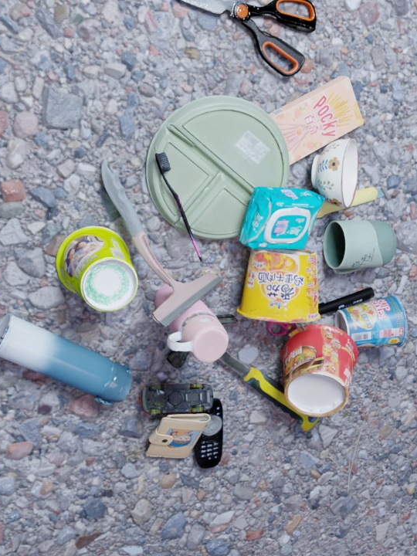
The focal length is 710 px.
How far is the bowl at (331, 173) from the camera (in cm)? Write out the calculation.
Opposite edges: (342, 138), (343, 207)
Real size across the view ≈ 11.4 cm
Size in the image = √((343 − 342)² + (207 − 138)²) = 69 px
Distance from the camera = focal length × real size ÷ size in the image = 710 × 11.4 ÷ 69 = 117.3 cm
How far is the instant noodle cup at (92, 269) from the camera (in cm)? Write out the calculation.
Opposite edges: (96, 225), (96, 310)
Real size across the view ≈ 12.3 cm
Size in the image = 310 − 225 = 85 px
Distance from the camera = focal length × real size ÷ size in the image = 710 × 12.3 ÷ 85 = 102.7 cm
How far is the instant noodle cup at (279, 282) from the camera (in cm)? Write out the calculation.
Opposite edges: (237, 309), (318, 308)
Real size across the view ≈ 13.3 cm
Size in the image = √((318 − 237)² + (309 − 308)²) = 81 px
Distance from the camera = focal length × real size ÷ size in the image = 710 × 13.3 ÷ 81 = 116.6 cm
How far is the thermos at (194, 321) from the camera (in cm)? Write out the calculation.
Opposite edges: (155, 307), (229, 341)
Real size across the view ≈ 12.2 cm
Size in the image = √((229 − 155)² + (341 − 307)²) = 81 px
Distance from the camera = focal length × real size ÷ size in the image = 710 × 12.2 ÷ 81 = 106.9 cm
